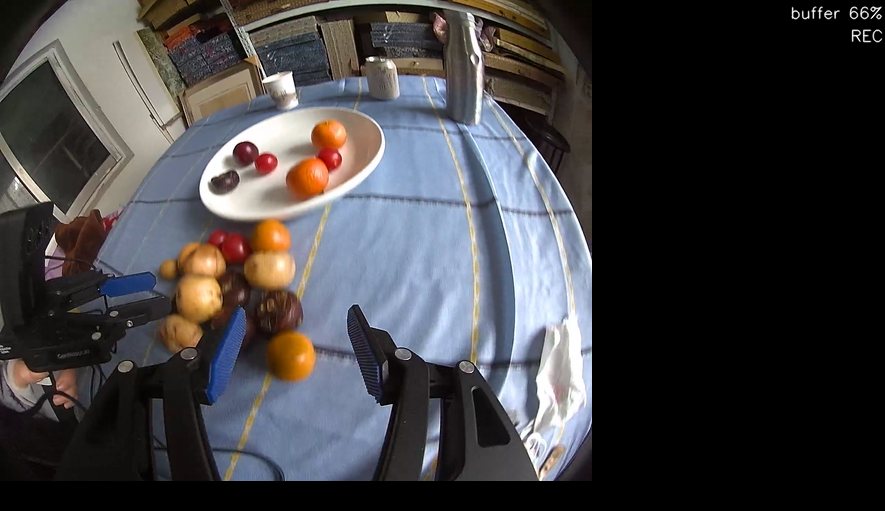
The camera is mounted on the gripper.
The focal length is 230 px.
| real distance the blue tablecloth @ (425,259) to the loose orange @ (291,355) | 14 cm |
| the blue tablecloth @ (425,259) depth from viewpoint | 18 cm |
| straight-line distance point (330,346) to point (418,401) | 12 cm |
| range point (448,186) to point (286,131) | 27 cm |
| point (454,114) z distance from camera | 27 cm |
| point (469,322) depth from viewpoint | 14 cm |
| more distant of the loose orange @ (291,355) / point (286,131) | point (286,131) |
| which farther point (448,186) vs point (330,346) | point (448,186) |
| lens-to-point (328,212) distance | 24 cm |
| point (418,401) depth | 5 cm |
